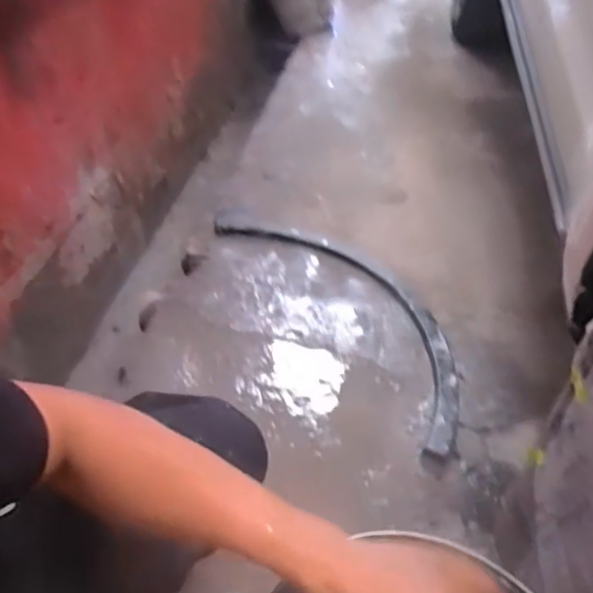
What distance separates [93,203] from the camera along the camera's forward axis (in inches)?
57.62

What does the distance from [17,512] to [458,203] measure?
132.4 cm

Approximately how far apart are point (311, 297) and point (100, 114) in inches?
25.44

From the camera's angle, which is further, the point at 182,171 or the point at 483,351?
the point at 182,171

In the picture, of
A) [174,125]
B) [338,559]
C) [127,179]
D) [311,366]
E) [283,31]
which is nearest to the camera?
[338,559]

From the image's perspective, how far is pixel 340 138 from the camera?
1.934 meters

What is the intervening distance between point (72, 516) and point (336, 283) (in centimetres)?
88.7

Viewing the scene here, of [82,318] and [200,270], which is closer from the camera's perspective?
[200,270]

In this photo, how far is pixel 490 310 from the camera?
1.341 meters

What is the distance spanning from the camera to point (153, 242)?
1.945m

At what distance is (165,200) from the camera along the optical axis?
2.047 metres

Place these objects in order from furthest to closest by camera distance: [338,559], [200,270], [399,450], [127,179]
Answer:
1. [127,179]
2. [200,270]
3. [399,450]
4. [338,559]

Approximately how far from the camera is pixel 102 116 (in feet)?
4.515

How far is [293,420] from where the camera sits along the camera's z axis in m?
1.079

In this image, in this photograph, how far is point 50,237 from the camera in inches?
51.28

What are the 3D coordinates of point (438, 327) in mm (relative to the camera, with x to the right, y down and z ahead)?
(299, 66, 1252)

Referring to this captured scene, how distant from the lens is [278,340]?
3.940 ft

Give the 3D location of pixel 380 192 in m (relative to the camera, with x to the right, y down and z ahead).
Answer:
(0.232, -0.286, 1.636)

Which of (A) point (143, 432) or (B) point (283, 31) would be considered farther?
(B) point (283, 31)

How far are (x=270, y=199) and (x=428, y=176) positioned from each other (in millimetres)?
448

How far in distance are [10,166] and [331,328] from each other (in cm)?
69.9

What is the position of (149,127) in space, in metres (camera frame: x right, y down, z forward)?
(-0.452, -0.520, 1.829)

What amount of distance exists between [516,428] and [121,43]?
4.322 ft
